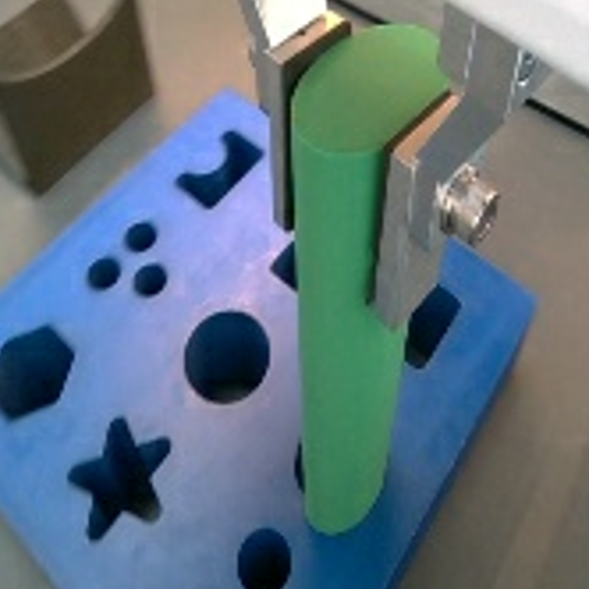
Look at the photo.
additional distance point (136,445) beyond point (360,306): 0.109 metres
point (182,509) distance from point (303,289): 0.123 metres
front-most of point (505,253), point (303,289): point (303,289)
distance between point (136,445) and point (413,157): 0.189 metres
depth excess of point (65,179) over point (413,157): 0.311 metres
